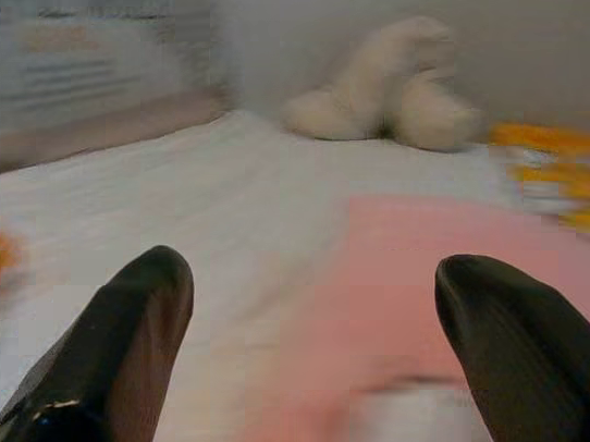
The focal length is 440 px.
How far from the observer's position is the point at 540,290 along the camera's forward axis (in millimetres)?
78

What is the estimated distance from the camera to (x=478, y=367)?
8.7cm

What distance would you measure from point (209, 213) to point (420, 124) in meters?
0.565

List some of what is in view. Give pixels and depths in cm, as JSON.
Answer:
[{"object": "plush toy", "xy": [389, 86], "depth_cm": 101.9}]

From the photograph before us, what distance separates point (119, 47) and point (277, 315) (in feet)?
2.481

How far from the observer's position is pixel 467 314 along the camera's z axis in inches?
3.55

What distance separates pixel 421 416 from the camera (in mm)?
161

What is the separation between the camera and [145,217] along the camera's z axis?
23.47 inches

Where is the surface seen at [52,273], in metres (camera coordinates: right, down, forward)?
(-0.247, 0.054, 0.447)

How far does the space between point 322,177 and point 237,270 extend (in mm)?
365

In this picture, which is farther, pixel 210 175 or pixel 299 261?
pixel 210 175

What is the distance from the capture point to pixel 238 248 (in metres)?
0.532

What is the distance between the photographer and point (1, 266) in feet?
1.277

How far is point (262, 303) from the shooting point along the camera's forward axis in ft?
1.434

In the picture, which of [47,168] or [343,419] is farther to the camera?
[47,168]

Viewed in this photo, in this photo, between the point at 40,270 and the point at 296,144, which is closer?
the point at 40,270

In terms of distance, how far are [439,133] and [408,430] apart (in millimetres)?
891

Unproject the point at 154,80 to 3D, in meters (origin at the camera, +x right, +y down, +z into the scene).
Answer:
(-0.322, -0.321, 1.017)
